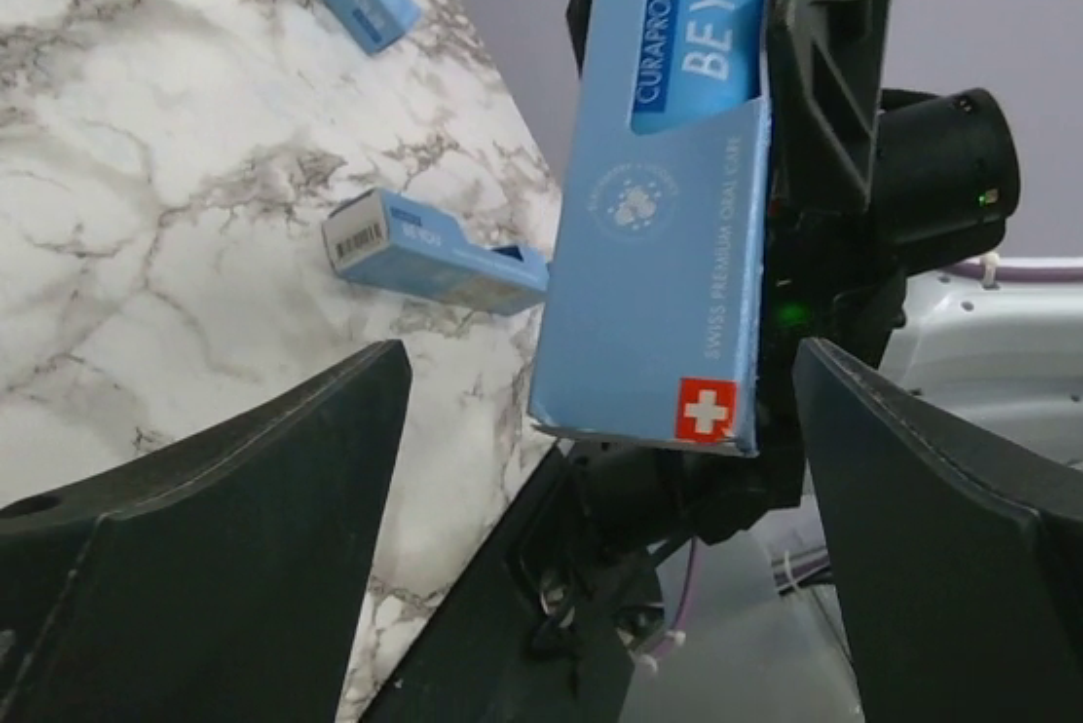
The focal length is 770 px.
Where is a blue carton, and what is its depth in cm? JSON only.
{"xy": [647, 353], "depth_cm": 12.8}
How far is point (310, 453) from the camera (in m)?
0.107
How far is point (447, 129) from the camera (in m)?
0.545
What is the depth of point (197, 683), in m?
0.080
